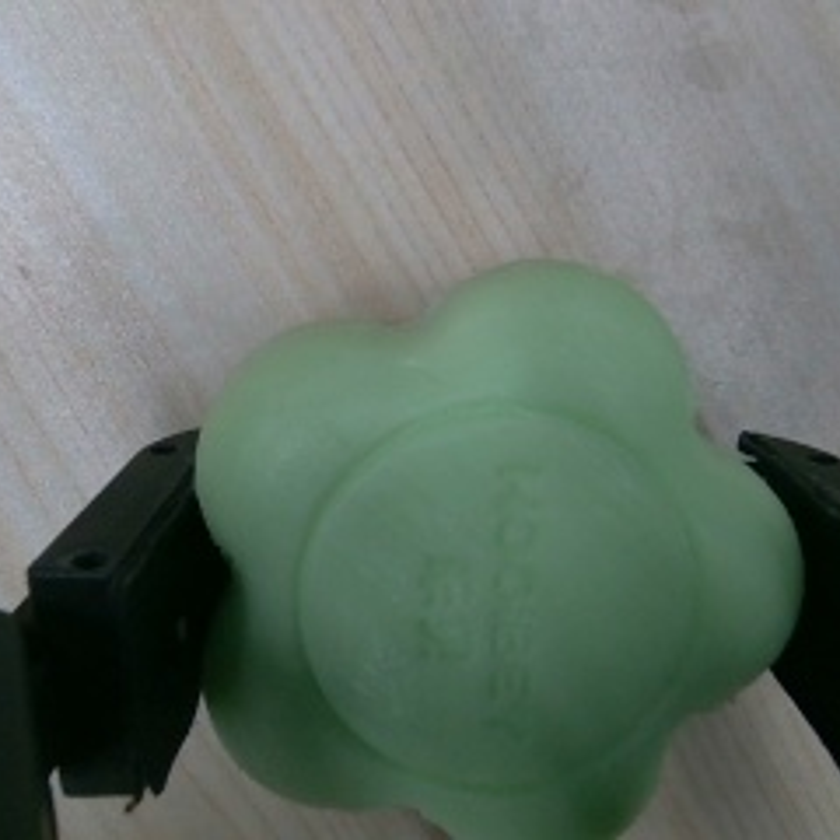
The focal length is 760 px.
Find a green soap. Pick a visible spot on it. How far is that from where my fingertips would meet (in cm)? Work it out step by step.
Where the fingertips would meet: pixel (465, 463), depth ≈ 11.2 cm
Green soap: pixel (516, 589), depth ≈ 6.1 cm
Ahead = object depth - fingertip depth = 6.1 - 11.2 = -5.1 cm
Right of the fingertips ≈ 0.0 cm
Down from the fingertips ≈ 0.7 cm
Distance = √(ahead² + right² + down²) = √((-5.1)² + 0.0² + 0.7²) = 5.1 cm
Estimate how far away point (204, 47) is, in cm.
9.7
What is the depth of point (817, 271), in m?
0.103
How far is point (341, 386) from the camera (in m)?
0.063
